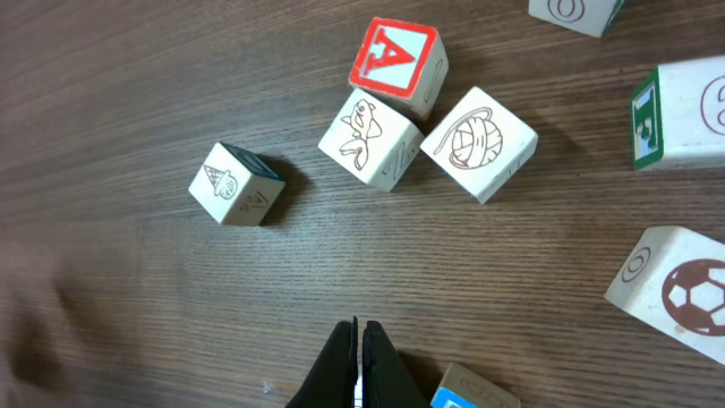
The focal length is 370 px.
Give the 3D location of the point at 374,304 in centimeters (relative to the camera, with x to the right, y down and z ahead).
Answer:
(0.7, 4.7, 17.1)

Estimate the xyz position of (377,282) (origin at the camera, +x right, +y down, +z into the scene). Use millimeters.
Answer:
(9, 37, 171)

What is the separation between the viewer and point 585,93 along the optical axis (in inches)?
5.69

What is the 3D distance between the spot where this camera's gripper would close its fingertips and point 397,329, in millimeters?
77

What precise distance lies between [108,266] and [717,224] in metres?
0.319

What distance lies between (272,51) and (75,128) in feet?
0.591

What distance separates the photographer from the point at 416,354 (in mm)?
162

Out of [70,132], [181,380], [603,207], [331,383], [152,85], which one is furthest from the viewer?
[70,132]

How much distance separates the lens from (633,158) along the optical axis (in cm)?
13.5

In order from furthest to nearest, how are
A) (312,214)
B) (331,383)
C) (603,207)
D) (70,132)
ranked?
(70,132)
(312,214)
(603,207)
(331,383)

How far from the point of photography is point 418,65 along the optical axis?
14.1 centimetres

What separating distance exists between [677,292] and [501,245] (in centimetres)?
5.8

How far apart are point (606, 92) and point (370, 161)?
0.095m

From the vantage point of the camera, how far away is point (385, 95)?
149mm

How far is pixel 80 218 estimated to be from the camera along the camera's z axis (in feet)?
0.860

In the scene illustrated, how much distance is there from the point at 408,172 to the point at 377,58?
0.052m

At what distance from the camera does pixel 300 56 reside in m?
0.199

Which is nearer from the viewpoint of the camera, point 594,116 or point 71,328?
point 594,116

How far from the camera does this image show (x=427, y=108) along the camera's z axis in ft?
0.531

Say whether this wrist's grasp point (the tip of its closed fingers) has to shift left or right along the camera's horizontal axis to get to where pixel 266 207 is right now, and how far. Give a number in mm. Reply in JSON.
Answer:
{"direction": "left", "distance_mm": 49}

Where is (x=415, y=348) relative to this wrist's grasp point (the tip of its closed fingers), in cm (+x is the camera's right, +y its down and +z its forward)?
(2.5, 2.9, 6.8)

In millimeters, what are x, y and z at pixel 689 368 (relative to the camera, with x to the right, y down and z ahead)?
(114, 57, 126)

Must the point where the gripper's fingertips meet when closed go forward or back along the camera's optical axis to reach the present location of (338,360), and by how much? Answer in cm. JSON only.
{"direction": "back", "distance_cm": 2.6}

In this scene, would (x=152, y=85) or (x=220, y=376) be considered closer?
(x=220, y=376)

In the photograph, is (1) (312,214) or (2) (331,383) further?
(1) (312,214)

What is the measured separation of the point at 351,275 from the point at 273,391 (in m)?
0.075

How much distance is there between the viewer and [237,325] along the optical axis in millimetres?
201
